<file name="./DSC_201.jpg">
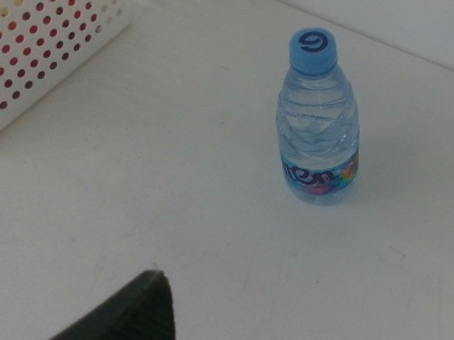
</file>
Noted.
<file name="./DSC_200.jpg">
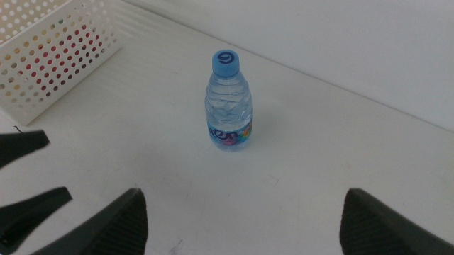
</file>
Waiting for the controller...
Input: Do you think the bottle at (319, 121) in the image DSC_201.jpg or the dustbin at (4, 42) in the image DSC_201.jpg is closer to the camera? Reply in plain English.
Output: The closer one is the bottle.
